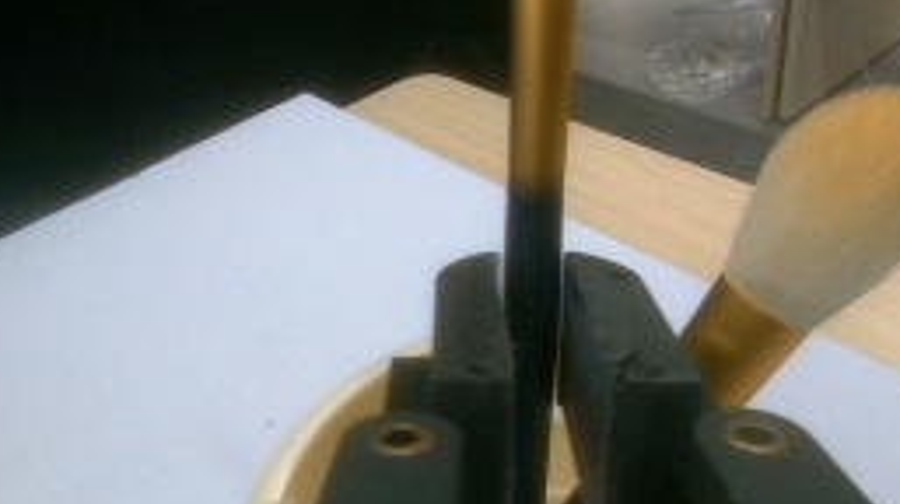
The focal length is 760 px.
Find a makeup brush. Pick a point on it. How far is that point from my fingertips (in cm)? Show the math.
Where the fingertips would meet: at (521, 310), depth ≈ 11.2 cm
Makeup brush: at (852, 190), depth ≈ 10.5 cm
Ahead = object depth - fingertip depth = 10.5 - 11.2 = -0.7 cm
Right of the fingertips ≈ 4.6 cm
Down from the fingertips ≈ -1.7 cm
Straight-line distance = √(ahead² + right² + down²) = √((-0.7)² + 4.6² + (-1.7)²) = 5.0 cm
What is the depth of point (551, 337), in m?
0.10
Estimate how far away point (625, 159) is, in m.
0.43
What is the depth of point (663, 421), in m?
0.07
